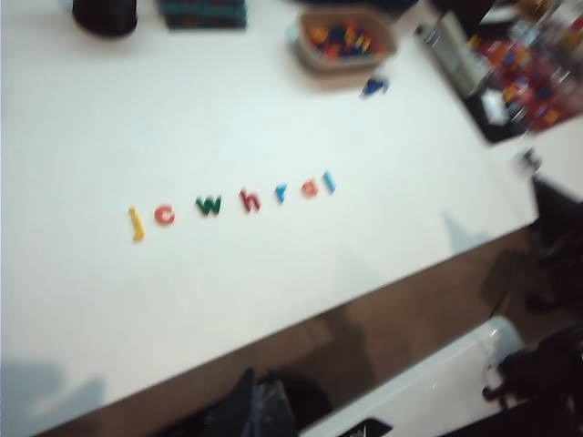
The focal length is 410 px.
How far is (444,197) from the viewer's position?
27.14 inches

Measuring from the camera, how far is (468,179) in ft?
2.38

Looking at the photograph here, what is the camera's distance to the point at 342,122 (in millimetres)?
676

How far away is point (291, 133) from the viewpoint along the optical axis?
0.63 metres

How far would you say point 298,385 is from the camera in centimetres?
114.7

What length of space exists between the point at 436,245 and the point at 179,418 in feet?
2.54

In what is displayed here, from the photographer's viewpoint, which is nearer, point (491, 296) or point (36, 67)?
point (36, 67)

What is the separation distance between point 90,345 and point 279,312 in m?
0.21

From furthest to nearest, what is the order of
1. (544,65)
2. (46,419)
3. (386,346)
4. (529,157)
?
(386,346), (544,65), (529,157), (46,419)

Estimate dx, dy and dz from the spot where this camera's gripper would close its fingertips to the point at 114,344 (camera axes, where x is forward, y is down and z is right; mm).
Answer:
(347, 95, -187)

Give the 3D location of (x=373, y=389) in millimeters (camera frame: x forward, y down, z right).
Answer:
(540, 221, 96)

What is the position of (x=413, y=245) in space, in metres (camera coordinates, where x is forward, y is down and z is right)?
(0.628, 0.039, 0.173)

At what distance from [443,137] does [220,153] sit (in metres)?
0.41

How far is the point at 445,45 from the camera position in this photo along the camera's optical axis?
80.2cm

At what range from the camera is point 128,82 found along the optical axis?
1.868ft

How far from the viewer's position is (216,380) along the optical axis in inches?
42.59

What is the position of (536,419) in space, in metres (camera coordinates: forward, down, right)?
(0.523, 0.252, 0.299)

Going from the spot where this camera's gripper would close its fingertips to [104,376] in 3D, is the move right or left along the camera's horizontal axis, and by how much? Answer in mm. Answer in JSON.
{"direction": "left", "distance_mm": 191}

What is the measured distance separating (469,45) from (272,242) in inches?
25.25

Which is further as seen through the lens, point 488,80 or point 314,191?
point 488,80

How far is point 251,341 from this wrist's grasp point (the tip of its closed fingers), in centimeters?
41.4

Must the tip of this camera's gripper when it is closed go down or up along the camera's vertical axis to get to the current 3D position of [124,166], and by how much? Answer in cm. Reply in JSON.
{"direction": "up", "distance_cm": 10.5}

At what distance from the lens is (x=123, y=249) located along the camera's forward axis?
1.581ft

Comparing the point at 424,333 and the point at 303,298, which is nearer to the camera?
the point at 303,298

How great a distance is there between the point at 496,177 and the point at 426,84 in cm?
21.8

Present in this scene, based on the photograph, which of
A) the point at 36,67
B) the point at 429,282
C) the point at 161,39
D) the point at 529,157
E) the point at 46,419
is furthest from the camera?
the point at 429,282

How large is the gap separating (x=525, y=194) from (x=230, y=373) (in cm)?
82.2
